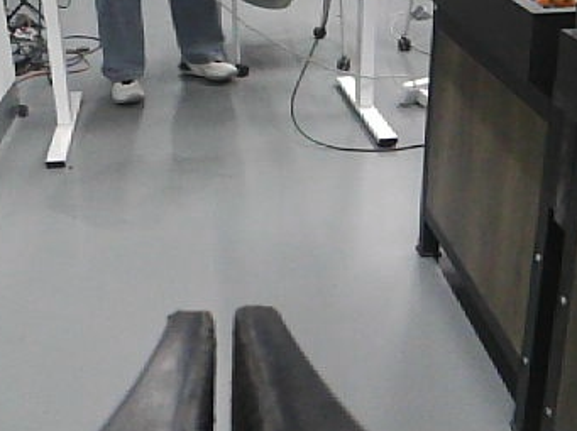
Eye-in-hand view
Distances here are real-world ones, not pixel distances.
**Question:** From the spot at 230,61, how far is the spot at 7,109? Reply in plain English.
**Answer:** Around 1.05 meters.

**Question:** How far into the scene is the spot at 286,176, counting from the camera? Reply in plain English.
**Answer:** It's roughly 2.50 meters from the lens.

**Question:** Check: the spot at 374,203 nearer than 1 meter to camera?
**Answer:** No

